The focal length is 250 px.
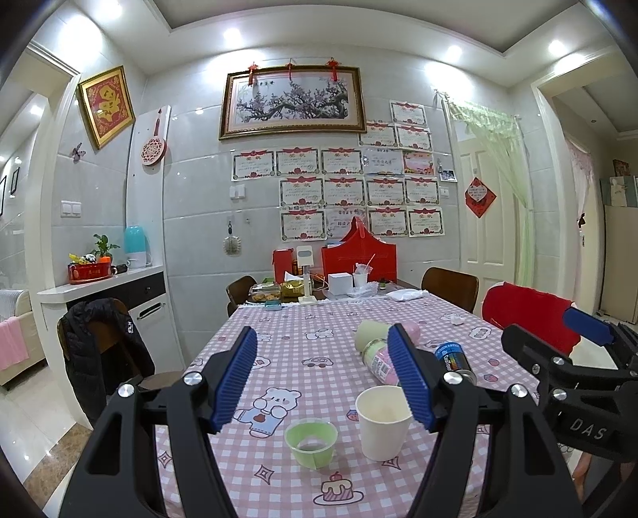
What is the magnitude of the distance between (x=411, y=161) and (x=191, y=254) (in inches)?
62.11

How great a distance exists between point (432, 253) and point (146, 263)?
76.48 inches

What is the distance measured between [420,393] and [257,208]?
4.858 ft

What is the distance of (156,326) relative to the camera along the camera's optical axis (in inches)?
48.90

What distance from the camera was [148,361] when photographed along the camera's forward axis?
0.861 metres

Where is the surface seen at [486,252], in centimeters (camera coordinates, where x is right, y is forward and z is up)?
(167.9, 209.1, 14.3)

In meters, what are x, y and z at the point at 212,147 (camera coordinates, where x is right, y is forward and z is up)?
(-0.712, 1.362, 0.782)

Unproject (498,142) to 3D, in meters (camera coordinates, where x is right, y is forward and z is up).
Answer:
(1.489, 1.461, 1.041)

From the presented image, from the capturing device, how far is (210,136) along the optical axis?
4.430 feet

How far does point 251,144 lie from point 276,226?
569 mm

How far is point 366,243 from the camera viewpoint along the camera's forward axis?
4.247 feet

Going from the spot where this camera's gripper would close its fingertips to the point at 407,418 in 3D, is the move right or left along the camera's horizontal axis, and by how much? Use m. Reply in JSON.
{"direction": "right", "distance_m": 0.092}

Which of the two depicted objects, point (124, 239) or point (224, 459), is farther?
point (124, 239)

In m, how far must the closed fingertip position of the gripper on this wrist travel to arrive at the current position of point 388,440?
0.197

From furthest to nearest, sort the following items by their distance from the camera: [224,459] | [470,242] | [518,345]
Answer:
1. [470,242]
2. [224,459]
3. [518,345]

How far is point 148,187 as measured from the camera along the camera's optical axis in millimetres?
1318

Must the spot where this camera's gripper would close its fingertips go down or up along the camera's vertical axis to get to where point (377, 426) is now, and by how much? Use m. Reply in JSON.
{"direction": "down", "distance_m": 0.134}

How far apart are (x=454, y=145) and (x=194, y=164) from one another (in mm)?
1850

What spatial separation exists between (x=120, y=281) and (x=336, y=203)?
1.327 meters

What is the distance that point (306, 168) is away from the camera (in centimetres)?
143.2

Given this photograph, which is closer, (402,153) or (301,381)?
(301,381)

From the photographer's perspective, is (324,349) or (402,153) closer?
(324,349)

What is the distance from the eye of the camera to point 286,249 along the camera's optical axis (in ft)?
4.849

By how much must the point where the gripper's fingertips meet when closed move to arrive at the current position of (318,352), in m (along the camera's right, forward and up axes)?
(-0.006, 0.427, -0.170)

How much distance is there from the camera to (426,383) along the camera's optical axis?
7.3cm

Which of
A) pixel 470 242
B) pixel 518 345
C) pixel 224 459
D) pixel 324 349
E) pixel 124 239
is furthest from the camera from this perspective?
pixel 470 242

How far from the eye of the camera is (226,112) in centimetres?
132.7
